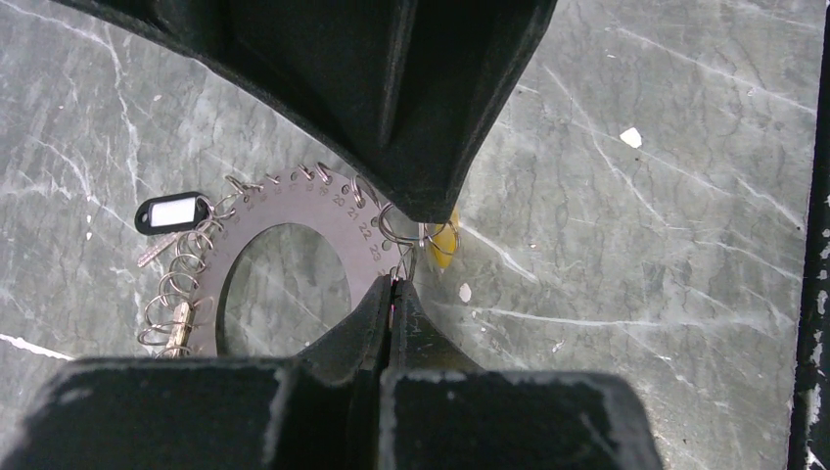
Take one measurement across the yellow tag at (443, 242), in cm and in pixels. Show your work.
True size ≈ 3.0 cm
Edge pixels: (437, 264), (456, 205)
Apparent size = √((456 − 437)² + (264 − 205)²) = 62 px
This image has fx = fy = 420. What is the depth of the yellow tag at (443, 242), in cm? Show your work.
Depth = focal length × true size ÷ apparent size = 420 × 3.0 ÷ 62 = 20.3 cm
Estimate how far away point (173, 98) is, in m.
0.26
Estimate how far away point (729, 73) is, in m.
0.19
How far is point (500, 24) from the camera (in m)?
0.08
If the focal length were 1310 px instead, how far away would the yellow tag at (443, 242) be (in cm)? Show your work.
Depth = focal length × true size ÷ apparent size = 1310 × 3.0 ÷ 62 = 63.4 cm
